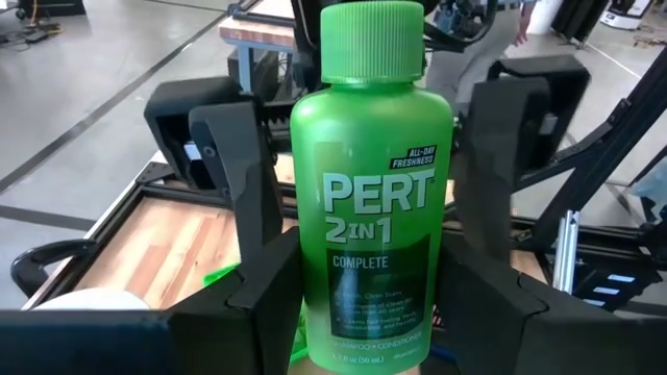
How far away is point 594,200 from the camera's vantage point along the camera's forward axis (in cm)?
235.3

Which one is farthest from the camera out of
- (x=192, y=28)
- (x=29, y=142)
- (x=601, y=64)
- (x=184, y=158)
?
(x=601, y=64)

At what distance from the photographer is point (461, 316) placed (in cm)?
8.0

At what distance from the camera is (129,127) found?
7.521 ft

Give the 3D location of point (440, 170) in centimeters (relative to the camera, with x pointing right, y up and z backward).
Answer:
(2.4, 0.5, -7.8)

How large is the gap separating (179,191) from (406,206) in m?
0.62

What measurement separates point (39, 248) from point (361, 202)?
1.857 ft

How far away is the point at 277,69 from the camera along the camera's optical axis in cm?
242.9

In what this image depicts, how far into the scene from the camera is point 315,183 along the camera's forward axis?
76 mm

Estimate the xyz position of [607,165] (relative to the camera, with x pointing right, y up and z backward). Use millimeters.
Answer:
(394, 37, -484)

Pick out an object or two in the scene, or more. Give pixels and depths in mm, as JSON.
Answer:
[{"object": "bottle", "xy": [374, 188], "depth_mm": 72}]

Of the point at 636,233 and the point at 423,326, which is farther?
the point at 636,233

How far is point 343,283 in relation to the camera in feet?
0.27

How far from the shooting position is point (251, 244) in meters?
0.11

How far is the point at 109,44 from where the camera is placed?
3.27 metres

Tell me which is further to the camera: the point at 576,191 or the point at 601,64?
the point at 601,64

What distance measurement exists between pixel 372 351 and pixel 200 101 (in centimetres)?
11.7

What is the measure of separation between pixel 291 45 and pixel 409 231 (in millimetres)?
1537
